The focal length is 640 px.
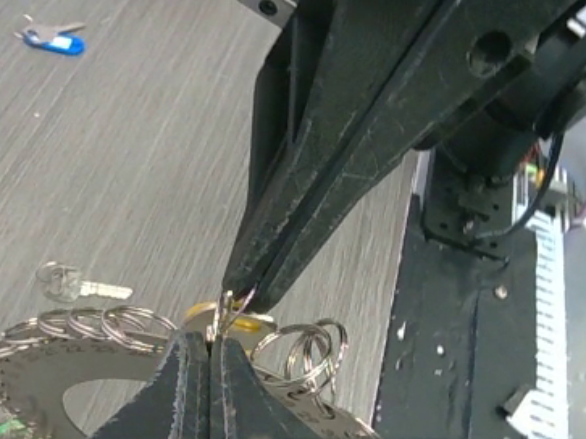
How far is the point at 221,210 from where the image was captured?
452mm

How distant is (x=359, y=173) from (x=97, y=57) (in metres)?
0.42

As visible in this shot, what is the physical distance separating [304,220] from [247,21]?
0.48 m

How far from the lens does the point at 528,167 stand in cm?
57.7

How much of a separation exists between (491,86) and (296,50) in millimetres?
54

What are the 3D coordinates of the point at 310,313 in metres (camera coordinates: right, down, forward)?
(0.011, 0.063, 0.419)

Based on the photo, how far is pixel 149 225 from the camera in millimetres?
425

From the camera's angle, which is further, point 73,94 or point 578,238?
point 578,238

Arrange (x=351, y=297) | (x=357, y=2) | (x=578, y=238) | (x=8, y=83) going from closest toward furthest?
(x=357, y=2) → (x=351, y=297) → (x=8, y=83) → (x=578, y=238)

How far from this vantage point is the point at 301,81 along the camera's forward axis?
0.17 m

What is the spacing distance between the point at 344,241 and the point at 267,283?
31.4 centimetres

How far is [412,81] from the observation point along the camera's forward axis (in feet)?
0.48

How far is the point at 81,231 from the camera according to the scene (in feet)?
1.33

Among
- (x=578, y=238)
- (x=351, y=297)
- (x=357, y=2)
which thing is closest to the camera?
(x=357, y=2)

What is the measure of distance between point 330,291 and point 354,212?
77mm

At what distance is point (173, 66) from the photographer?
53.1cm

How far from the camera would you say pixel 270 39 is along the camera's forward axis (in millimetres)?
590

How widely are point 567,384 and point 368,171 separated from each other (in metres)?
0.36

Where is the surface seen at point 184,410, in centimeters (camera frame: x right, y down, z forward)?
(-1.6, 2.8, 9.2)

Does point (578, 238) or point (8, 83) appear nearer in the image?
point (8, 83)

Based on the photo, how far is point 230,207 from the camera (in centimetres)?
45.6

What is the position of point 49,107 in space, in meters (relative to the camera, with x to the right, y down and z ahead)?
(-0.183, -0.085, 0.466)

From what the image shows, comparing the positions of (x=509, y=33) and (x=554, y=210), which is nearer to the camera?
(x=509, y=33)
